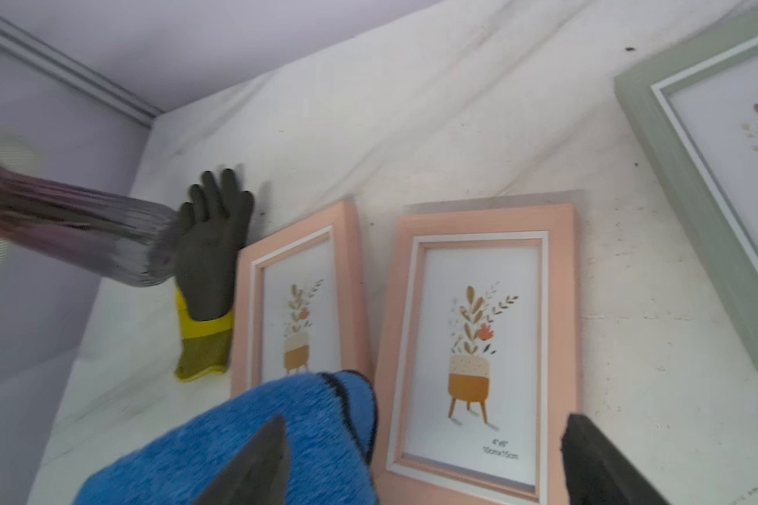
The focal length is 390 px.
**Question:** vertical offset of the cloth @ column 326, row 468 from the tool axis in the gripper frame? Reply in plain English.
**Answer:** The up/down offset of the cloth @ column 326, row 468 from the tool axis, in the gripper's frame, is 3.0 inches down.

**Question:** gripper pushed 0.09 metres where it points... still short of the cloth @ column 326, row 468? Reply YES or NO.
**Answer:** NO

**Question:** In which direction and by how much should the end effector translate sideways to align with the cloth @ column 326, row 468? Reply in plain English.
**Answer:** With respect to the gripper tips, the lateral displacement of the cloth @ column 326, row 468 is 1.7 inches to the left.

